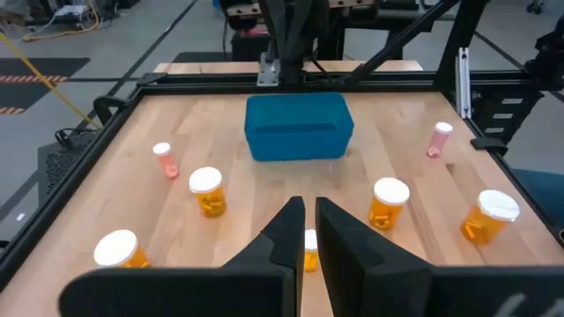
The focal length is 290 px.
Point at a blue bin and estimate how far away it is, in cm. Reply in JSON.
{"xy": [298, 123], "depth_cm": 51.6}
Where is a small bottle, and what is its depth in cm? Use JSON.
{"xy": [443, 128], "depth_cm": 47.6}
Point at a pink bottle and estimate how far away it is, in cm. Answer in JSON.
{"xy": [161, 149], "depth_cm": 44.9}
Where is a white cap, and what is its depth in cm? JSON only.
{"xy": [116, 247], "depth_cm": 31.8}
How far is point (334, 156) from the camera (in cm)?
51.0
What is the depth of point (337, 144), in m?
0.49
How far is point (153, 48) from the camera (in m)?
3.07
